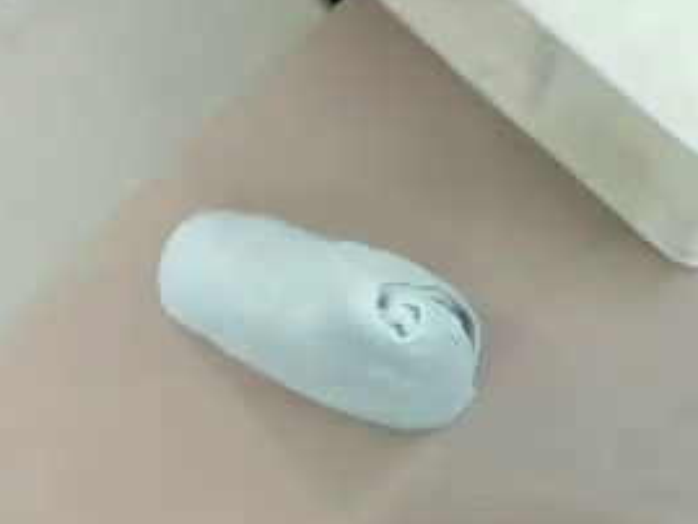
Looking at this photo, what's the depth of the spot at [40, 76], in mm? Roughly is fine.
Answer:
1665
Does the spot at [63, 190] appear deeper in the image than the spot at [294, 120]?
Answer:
yes
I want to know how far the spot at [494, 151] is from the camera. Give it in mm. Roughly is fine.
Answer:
537
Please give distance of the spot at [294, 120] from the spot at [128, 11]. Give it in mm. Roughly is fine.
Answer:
1220
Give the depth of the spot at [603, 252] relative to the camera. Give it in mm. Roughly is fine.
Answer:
512
